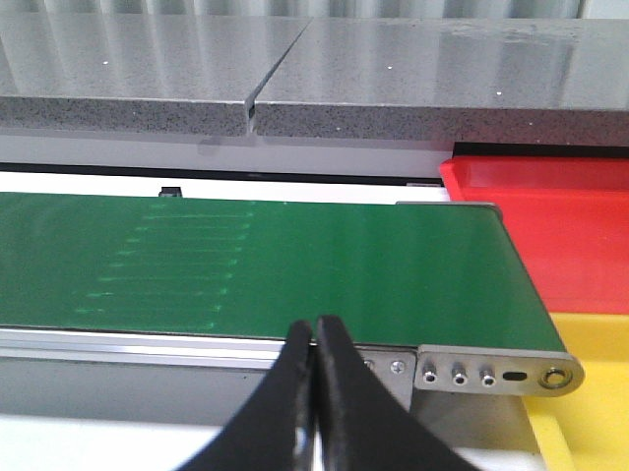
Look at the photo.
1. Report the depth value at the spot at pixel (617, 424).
11.3 in
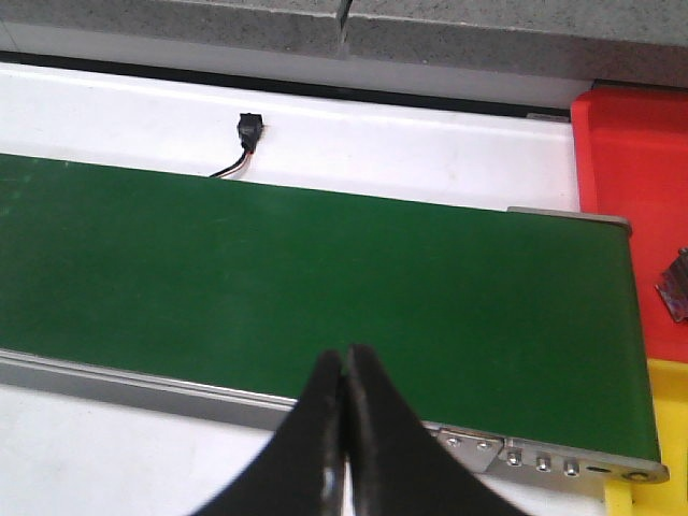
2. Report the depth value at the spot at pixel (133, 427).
13.9 in
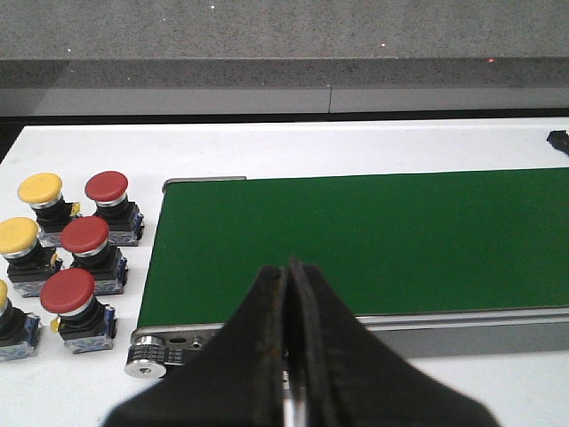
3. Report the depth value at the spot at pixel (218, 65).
21.2 in
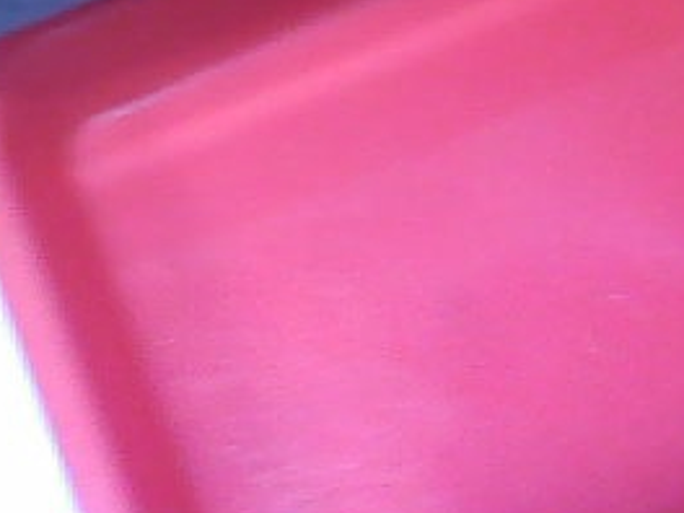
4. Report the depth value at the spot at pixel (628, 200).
12.6 in
